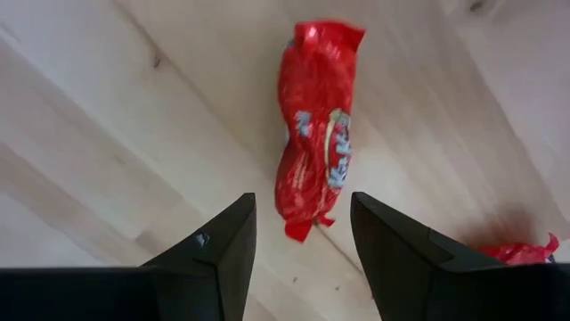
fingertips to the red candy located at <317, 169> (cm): 1.5
